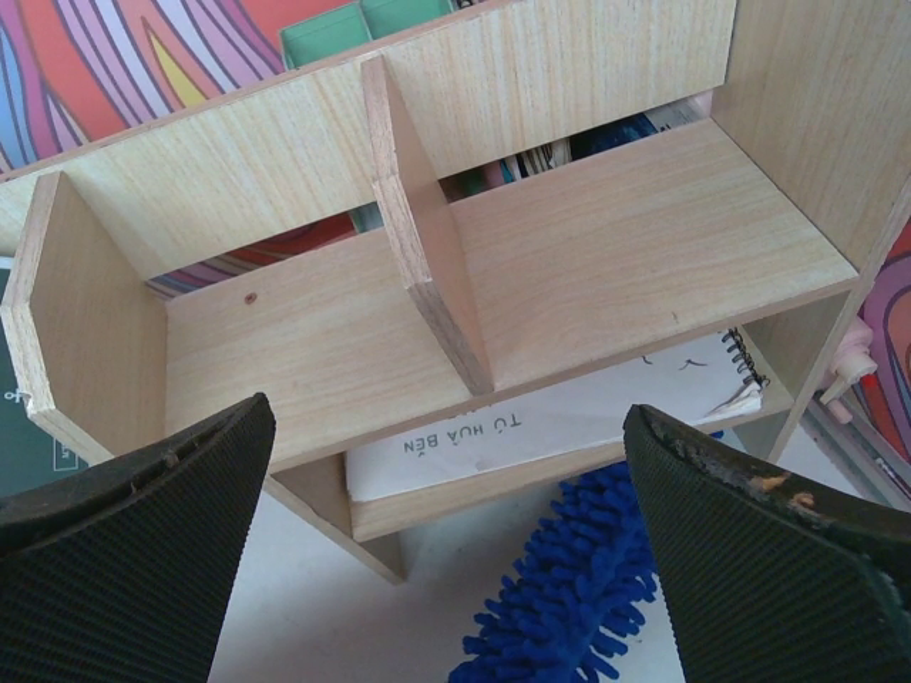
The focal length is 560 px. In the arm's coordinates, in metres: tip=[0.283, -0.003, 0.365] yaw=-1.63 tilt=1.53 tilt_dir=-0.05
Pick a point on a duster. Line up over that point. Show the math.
Duster: at (570, 605)
Where the gripper would land: (549, 614)
Error right in the image ≈ 0.013 m
Error up in the image ≈ 0.006 m
Image right, in the arm's axes = (cos(yaw), sin(yaw)) = (cos(-1.63), sin(-1.63)) = (-0.059, -0.998)
Image up, in the arm's axes = (-sin(yaw), cos(yaw)) = (0.998, -0.059)
Move = error right * image right + error up * image up = 0.013 * (-0.059, -0.998) + 0.006 * (0.998, -0.059) = (0.005, -0.013) m
New position = tip + move = (0.283, -0.003) + (0.005, -0.013) = (0.288, -0.016) m
Length of the move = sqrt(0.005^2 + (-0.013)^2) = 0.014 m
Lined up before moving (within 0.02 m)? 0.014 < 0.02, so yes
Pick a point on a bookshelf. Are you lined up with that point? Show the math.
Bookshelf: at (598, 242)
Where the gripper would land: (549, 614)
Error right in the image ≈ 0.058 m
Error up in the image ≈ 0.164 m
Image right, in the arm's axes = (cos(yaw), sin(yaw)) = (cos(-1.63), sin(-1.63)) = (-0.059, -0.998)
Image up, in the arm's axes = (-sin(yaw), cos(yaw)) = (0.998, -0.059)
Move = error right * image right + error up * image up = 0.058 * (-0.059, -0.998) + 0.164 * (0.998, -0.059) = (0.160, -0.068) m
New position = tip + move = (0.283, -0.003) + (0.160, -0.068) = (0.443, -0.071) m
Length of the move = sqrt(0.160^2 + (-0.068)^2) = 0.174 m
Lined up (within 0.02 m)? 0.174 >= 0.02, so no
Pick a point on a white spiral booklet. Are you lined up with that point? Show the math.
White spiral booklet: at (570, 421)
Where the gripper would land: (549, 614)
Error right in the image ≈ 0.027 m
Error up in the image ≈ 0.115 m
Image right, in the arm's axes = (cos(yaw), sin(yaw)) = (cos(-1.63), sin(-1.63)) = (-0.059, -0.998)
Image up, in the arm's axes = (-sin(yaw), cos(yaw)) = (0.998, -0.059)
Move = error right * image right + error up * image up = 0.027 * (-0.059, -0.998) + 0.115 * (0.998, -0.059) = (0.113, -0.034) m
New position = tip + move = (0.283, -0.003) + (0.113, -0.034) = (0.396, -0.037) m
Length of the move = sqrt(0.113^2 + (-0.034)^2) = 0.118 m
Lined up (within 0.02 m)? 0.118 >= 0.02, so no
